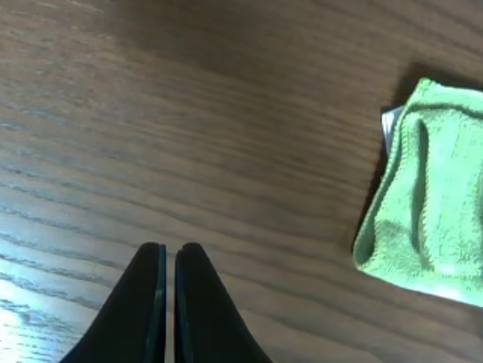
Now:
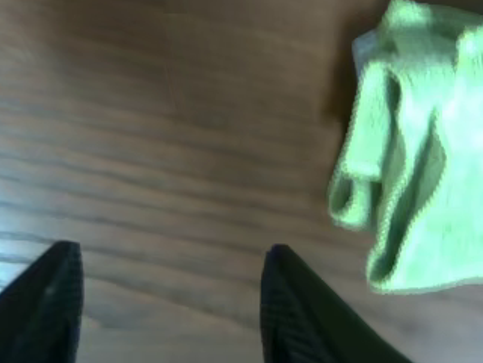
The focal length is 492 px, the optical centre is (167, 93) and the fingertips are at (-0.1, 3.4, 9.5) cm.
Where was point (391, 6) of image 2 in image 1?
[418, 88]
